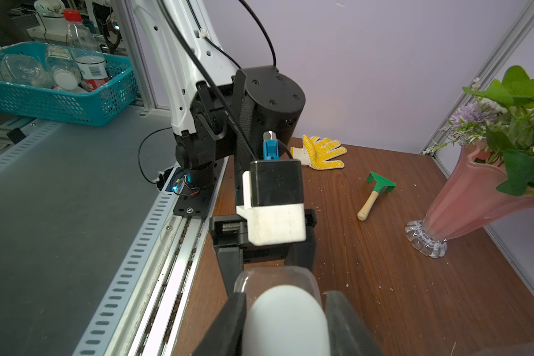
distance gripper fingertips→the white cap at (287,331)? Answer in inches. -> 0.8 in
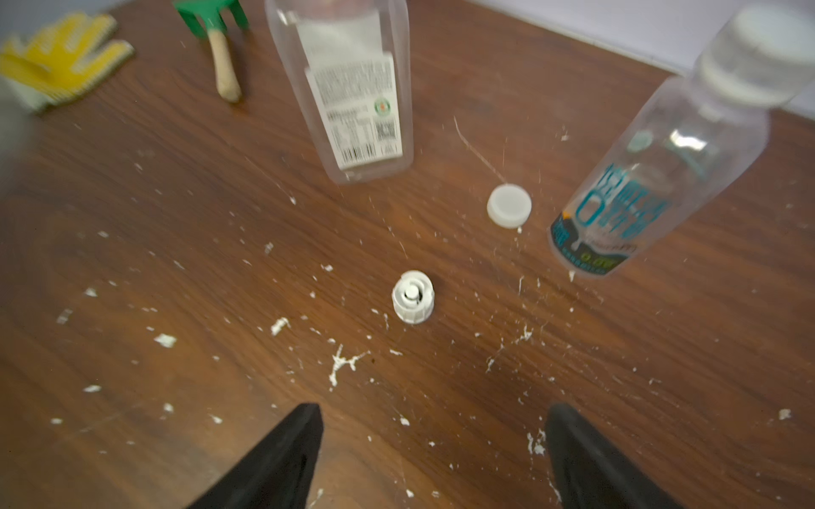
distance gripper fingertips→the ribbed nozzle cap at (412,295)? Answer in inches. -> 5.2 in
